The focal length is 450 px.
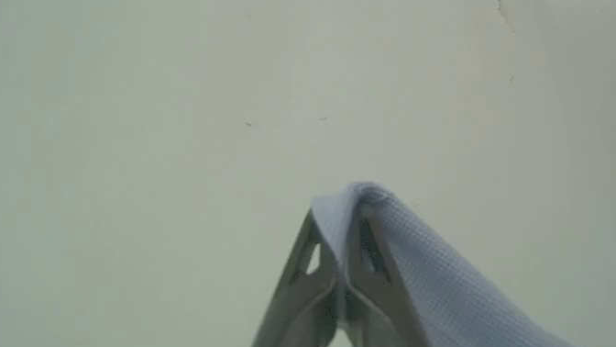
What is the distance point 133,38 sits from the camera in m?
0.45

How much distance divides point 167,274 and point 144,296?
2.6 cm

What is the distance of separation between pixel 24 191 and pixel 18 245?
1.83 inches

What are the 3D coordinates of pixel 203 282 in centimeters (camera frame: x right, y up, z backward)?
(-9.9, -10.4, -45.1)

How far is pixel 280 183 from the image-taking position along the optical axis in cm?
47.7

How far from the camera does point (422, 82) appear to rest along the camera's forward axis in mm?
529

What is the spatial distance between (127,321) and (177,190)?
124 millimetres

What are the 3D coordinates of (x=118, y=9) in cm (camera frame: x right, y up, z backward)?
(-18.4, 15.9, -44.8)

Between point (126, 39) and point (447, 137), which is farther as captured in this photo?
point (447, 137)

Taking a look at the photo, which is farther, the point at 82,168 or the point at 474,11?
the point at 474,11

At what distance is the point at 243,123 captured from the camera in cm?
47.0

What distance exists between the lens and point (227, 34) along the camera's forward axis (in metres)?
0.47

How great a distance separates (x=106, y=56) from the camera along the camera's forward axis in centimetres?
44.2

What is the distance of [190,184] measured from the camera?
1.488ft

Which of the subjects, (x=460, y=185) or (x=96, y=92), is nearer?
(x=96, y=92)

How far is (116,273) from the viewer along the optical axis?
0.43 metres

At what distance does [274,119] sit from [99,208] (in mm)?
184

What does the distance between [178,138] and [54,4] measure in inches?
6.62

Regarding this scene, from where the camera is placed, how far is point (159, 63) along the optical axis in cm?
45.3

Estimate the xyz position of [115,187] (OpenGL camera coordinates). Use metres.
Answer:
(-0.177, -0.013, -0.435)

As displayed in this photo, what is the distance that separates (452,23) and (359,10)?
12.6cm
